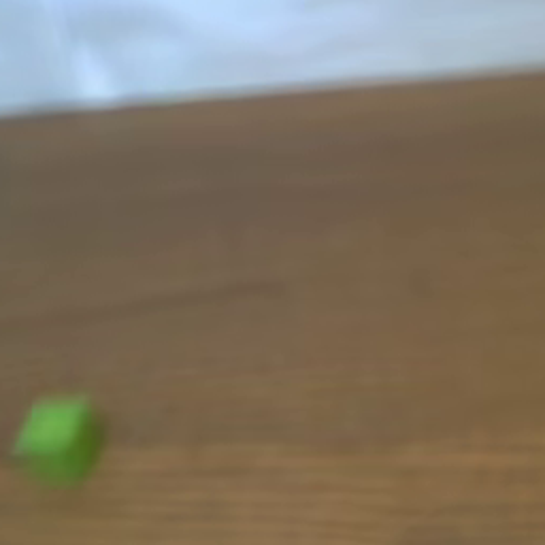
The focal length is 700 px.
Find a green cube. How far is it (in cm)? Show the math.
Position in the image: (60, 435)
Opposite edges: (25, 420), (96, 455)
Size in the image = sqrt((96 - 25)^2 + (455 - 420)^2) = 79 px
Actual size ≈ 3.7 cm
Depth = focal length * actual size / size in the image = 700 * 3.7 / 79 = 32.8 cm
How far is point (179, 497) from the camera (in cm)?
30.7
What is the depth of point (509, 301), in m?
0.39
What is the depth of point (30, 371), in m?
0.38
